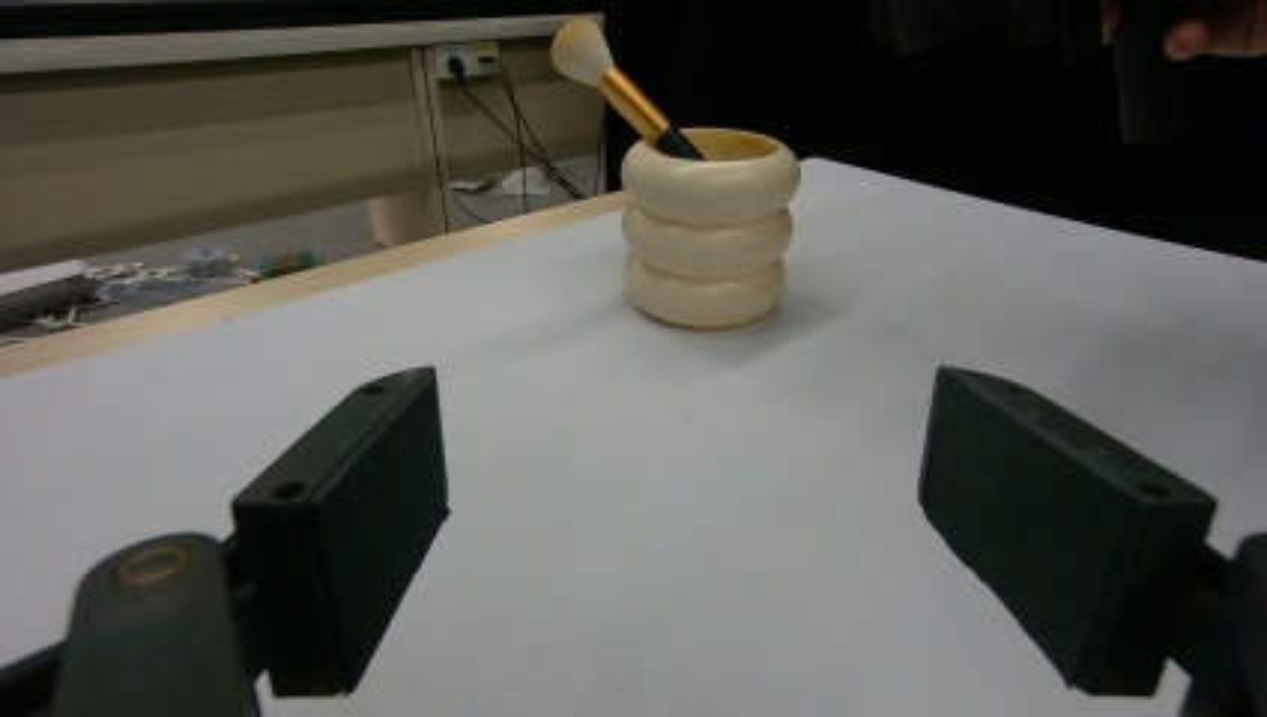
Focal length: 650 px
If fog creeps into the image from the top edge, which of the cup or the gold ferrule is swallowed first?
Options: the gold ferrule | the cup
the gold ferrule
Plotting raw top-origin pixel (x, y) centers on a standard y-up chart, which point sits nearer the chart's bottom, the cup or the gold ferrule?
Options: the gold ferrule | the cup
the gold ferrule
